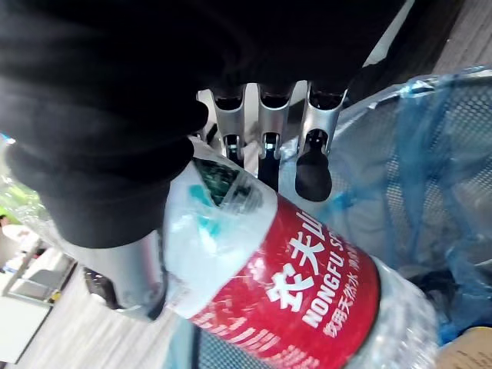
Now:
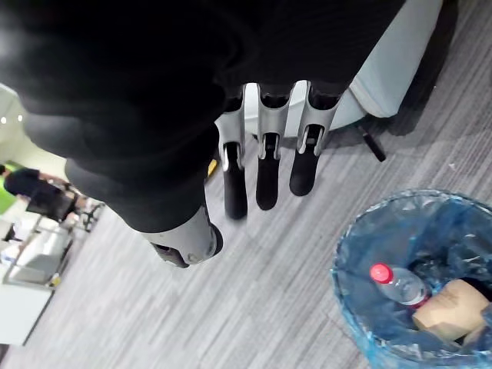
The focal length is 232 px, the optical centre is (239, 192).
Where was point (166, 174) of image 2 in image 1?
on the gripper
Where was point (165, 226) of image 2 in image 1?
on the gripper
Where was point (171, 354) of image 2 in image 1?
out of view
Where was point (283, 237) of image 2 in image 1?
hidden
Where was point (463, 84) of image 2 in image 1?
[487, 28]
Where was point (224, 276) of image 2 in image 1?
hidden
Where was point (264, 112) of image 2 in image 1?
on the gripper
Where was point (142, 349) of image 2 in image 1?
out of view
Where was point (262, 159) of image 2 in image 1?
on the gripper
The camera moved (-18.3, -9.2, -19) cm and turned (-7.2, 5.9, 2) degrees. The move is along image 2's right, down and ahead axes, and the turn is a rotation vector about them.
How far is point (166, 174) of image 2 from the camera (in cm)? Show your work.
In image 1: it moves with the camera, so can't triangulate
Estimated depth: about 5.7 cm
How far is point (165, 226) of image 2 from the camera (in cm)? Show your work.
In image 1: it moves with the camera, so can't triangulate
Estimated depth: about 6.8 cm
